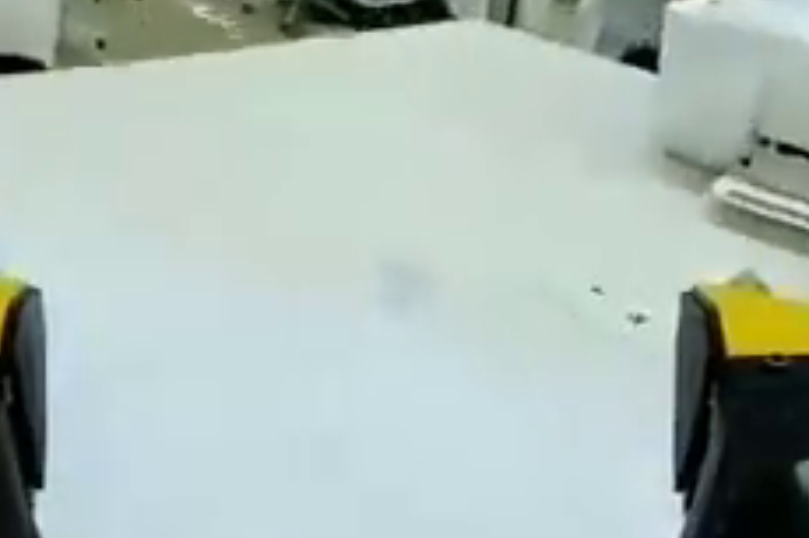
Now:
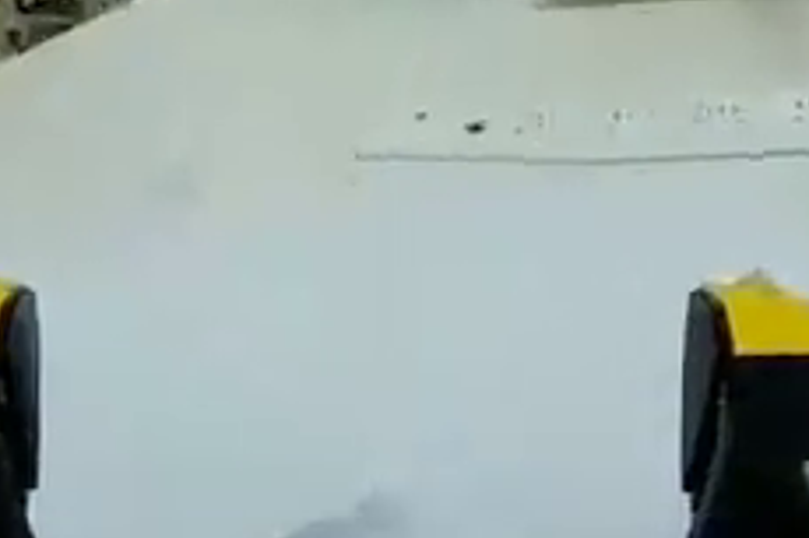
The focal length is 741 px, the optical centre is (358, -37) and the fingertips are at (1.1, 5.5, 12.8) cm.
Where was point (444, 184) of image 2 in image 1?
[596, 356]
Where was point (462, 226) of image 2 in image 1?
[601, 410]
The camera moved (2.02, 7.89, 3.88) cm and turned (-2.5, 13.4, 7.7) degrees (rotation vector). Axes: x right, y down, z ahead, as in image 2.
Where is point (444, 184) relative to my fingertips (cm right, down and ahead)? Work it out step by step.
Same point in image 1: (596, 356)
Lens distortion: too large to triangulate
Depth ≈ 35.6 cm
Right of the camera ≈ 4.3 cm
Down from the camera ≈ 11.1 cm
From the fingertips = (right, down, depth) - fingertips = (4.3, 11.1, 35.6) - (1.1, 5.5, 12.8) = (3.2, 5.6, 22.8) cm
Between the fingers? no
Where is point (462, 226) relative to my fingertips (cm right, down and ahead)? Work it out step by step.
Same point in image 1: (601, 410)
Lens distortion: too large to triangulate
Depth ≈ 32.2 cm
Right of the camera ≈ 4.8 cm
Down from the camera ≈ 12.1 cm
From the fingertips = (right, down, depth) - fingertips = (4.8, 12.1, 32.2) - (1.1, 5.5, 12.8) = (3.7, 6.6, 19.4) cm
Between the fingers? no
